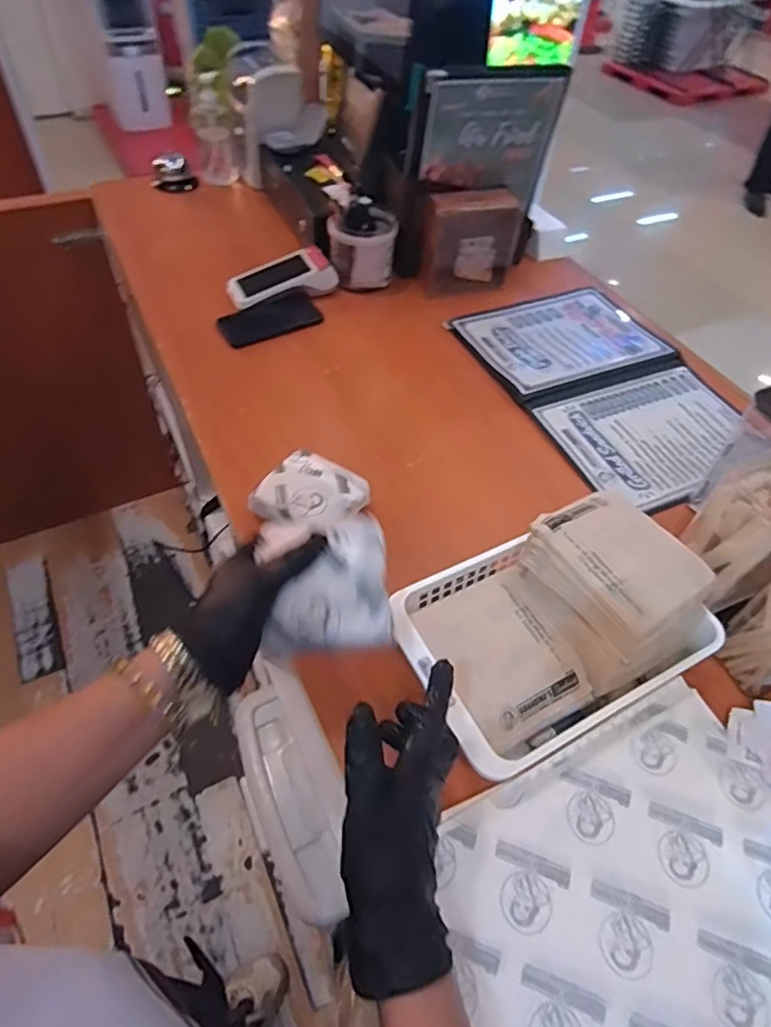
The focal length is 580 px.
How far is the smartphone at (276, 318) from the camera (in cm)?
95.9
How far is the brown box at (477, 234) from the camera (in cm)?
101.7
